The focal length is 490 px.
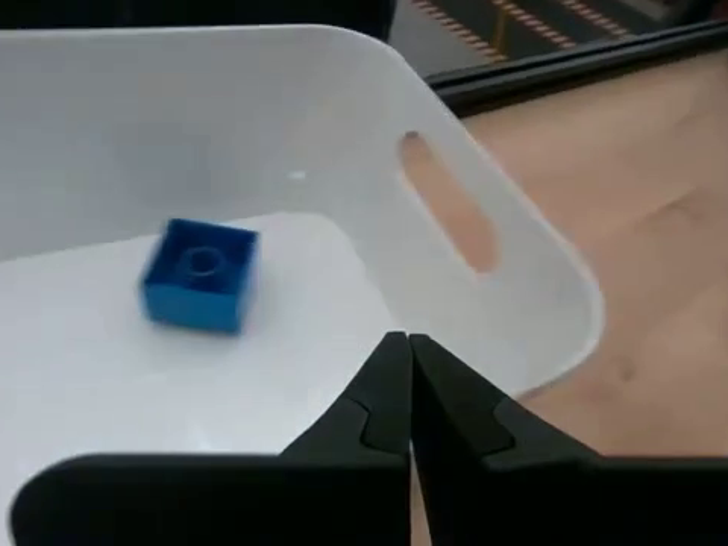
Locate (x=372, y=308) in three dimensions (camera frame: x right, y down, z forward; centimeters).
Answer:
(0.3, 1.5, 20.2)

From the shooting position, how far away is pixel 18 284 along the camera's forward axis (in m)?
0.18

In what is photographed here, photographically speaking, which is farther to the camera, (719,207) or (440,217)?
(719,207)

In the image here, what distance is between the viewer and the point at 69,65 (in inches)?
6.32

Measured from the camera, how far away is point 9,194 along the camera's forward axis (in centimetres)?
17.5

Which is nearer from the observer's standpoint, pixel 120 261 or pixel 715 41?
pixel 120 261

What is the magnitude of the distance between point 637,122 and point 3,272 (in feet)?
1.24

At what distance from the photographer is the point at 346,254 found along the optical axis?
0.718 ft

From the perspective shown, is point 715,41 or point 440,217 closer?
point 440,217

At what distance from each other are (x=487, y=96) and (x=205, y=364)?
0.24 metres

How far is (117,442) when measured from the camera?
15.0cm

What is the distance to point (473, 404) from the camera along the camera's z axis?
71 millimetres

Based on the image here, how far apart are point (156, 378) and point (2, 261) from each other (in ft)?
0.26

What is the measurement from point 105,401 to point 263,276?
7.3cm

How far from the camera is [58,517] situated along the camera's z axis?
0.04 m

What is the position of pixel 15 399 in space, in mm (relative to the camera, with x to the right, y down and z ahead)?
(-110, 40, 153)

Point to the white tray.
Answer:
[508,288]

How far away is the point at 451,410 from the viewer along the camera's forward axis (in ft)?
0.23
